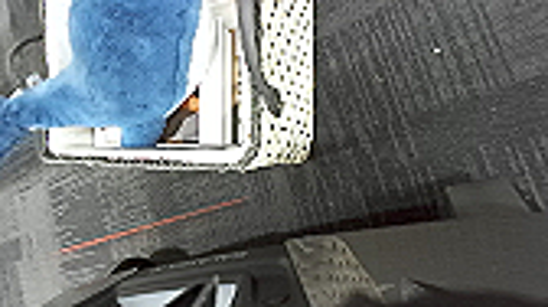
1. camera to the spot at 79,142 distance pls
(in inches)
19.2 in
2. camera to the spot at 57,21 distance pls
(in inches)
17.6 in
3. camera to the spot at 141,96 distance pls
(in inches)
13.2 in
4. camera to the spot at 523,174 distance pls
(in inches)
12.8 in
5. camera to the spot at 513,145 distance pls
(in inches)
13.0 in
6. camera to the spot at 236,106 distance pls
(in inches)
16.9 in
